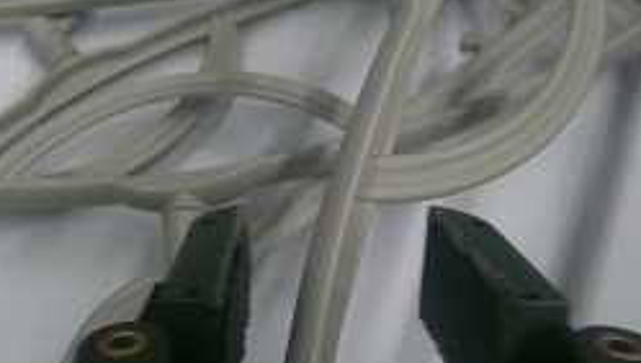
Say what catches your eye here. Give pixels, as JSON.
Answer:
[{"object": "curved hanger bar", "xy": [346, 243]}]

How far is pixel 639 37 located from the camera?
0.215 meters

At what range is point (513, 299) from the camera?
0.243ft

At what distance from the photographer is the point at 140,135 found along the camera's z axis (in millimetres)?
196

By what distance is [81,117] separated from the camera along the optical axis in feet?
0.645

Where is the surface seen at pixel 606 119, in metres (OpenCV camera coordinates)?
(0.106, -0.022, 0.214)

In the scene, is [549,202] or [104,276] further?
[549,202]

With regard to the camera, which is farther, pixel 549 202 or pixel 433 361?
pixel 549 202

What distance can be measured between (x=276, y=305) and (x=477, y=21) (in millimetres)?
142

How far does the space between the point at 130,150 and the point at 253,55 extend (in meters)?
0.062

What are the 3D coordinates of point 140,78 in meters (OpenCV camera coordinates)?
(-0.067, -0.038, 0.207)

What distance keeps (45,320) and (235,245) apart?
0.104 meters

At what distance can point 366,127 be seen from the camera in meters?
0.117

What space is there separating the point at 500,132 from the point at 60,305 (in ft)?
0.444

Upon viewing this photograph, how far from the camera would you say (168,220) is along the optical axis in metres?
0.144

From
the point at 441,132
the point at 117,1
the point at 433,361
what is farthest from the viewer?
the point at 117,1

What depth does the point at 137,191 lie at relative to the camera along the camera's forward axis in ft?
0.516

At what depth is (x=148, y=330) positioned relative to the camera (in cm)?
7.1
